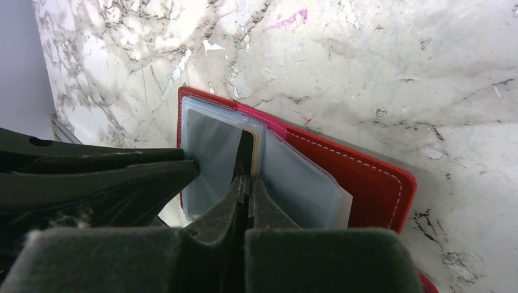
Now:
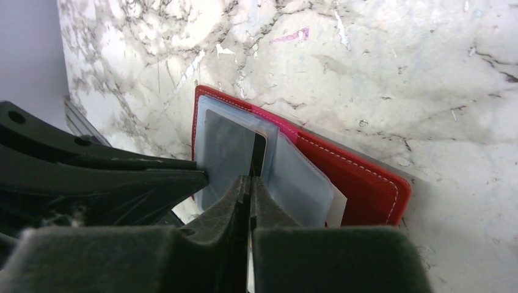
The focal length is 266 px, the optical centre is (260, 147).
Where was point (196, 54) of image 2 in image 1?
[183, 54]
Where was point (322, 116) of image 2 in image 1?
[330, 109]
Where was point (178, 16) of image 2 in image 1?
[160, 15]
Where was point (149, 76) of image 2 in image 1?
[135, 84]
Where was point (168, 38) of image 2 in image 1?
[151, 40]
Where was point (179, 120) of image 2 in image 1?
[169, 128]
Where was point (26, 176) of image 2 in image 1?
out of view
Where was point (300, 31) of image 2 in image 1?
[298, 13]
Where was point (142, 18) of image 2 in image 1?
[122, 22]
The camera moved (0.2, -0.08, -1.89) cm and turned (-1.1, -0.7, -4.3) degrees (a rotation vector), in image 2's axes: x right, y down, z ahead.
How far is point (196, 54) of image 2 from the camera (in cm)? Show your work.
In image 1: (183, 54)
Lens distortion: small
With the camera's turn undone = (183, 54) rotated by (1.1, 0.7, 4.3) degrees = (193, 43)
Parallax in y = 43 - 54 = -11 px
Pixels from centre = 43 - 147 = -104 px
Depth = (focal length * move down - pixels from centre * move ahead) / parallax = (266 * (-0.08) - (-104) * (-1.89)) / (-11) = (-21.28 - 196.56) / (-11) = -217.84 / (-11) = 19.8 cm
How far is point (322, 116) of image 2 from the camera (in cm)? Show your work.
In image 1: (330, 109)
Lens distortion: small
With the camera's turn undone = (330, 109) rotated by (1.1, 0.7, 4.3) degrees = (337, 109)
Parallax in x = 337 - 322 = 15 px
Pixels from centre = 337 - 260 = 77 px
Depth = (focal length * move right - pixels from centre * move ahead) / parallax = (266 * 0.2 - 77 * (-1.89)) / 15 = (53.2 - (-145.53)) / 15 = 198.73 / 15 = 13.2 cm
